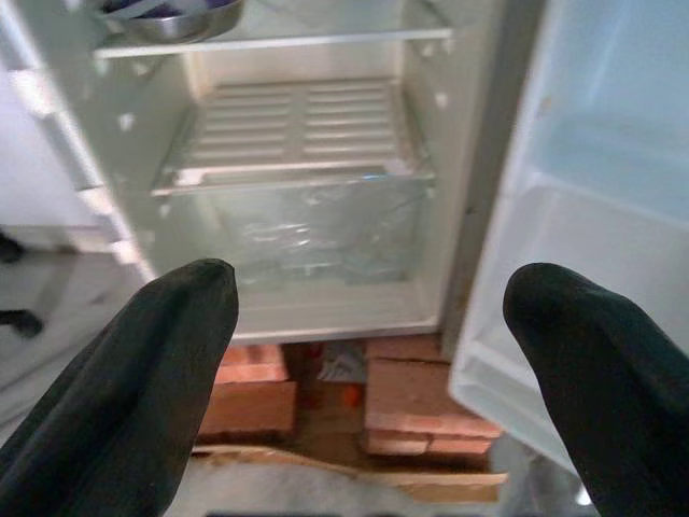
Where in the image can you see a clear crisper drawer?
(312, 231)

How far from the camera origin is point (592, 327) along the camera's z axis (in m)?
0.071

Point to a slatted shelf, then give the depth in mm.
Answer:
[300, 135], 602 mm

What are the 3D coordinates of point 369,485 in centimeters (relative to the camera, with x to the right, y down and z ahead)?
(3.9, 38.8, 74.4)

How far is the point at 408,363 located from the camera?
693 millimetres

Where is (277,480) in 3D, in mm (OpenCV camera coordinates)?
(-121, 384, 752)

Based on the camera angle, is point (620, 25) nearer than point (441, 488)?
Yes

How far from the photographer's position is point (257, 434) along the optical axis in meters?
0.756

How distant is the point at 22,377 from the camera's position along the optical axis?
0.886 metres

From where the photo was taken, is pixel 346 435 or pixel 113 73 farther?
pixel 346 435

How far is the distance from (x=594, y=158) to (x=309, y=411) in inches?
26.52

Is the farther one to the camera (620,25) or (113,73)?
(113,73)

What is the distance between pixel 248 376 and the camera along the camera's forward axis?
79.1 cm

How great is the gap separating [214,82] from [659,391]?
77.4 centimetres

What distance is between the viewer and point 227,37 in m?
0.463

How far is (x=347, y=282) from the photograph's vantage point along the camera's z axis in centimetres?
73.9

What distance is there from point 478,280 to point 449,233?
0.145 metres

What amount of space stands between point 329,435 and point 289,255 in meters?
0.348

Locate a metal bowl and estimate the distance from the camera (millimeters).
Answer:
(171, 22), 429 millimeters

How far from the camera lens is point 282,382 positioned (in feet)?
2.655
